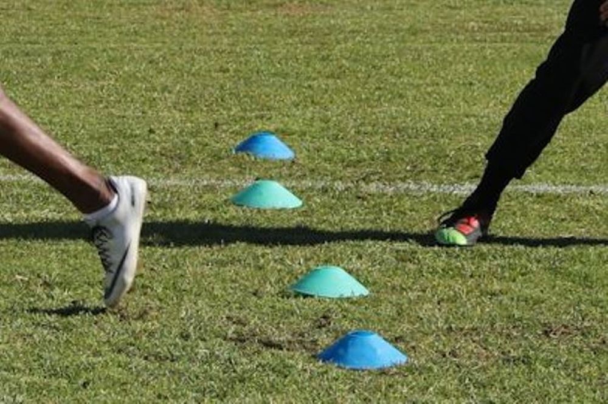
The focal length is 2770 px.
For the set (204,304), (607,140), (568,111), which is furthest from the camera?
(607,140)

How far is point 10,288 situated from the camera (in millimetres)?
10286

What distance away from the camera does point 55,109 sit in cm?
1740

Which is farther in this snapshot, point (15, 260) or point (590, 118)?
point (590, 118)

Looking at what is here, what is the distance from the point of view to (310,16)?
26.3 m

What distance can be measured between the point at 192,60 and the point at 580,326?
463 inches

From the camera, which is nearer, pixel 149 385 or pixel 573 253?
pixel 149 385

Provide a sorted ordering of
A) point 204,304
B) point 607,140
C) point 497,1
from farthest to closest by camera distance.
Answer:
point 497,1, point 607,140, point 204,304

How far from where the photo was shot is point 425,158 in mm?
14909

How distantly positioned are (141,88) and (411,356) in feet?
32.8

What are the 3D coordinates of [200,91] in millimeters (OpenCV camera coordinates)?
(-702, -749, 18734)

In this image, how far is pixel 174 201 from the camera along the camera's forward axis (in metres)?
13.1

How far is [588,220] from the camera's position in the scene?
41.4ft

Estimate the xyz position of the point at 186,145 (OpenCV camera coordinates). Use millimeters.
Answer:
(-651, -313, 15316)

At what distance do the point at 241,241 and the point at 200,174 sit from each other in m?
2.48

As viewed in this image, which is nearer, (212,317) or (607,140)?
(212,317)

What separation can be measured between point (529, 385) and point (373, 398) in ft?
1.85

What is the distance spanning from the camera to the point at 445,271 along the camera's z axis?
1095cm

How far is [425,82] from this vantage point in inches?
770

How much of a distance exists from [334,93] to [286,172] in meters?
4.43

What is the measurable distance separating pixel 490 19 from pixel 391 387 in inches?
706

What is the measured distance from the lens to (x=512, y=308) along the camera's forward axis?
10.0 metres

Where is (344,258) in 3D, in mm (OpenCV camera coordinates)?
(164, 230, 11257)
